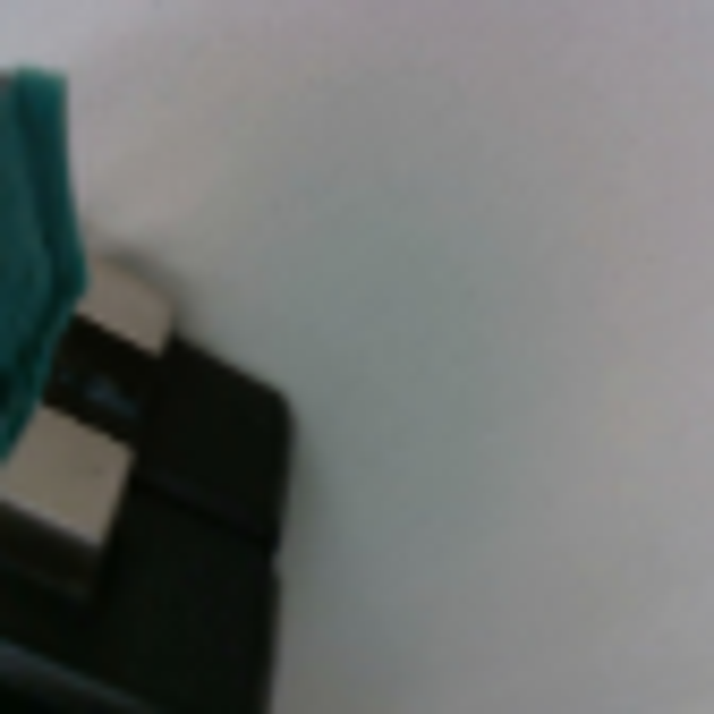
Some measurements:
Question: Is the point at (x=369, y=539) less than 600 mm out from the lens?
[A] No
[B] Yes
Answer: [B]

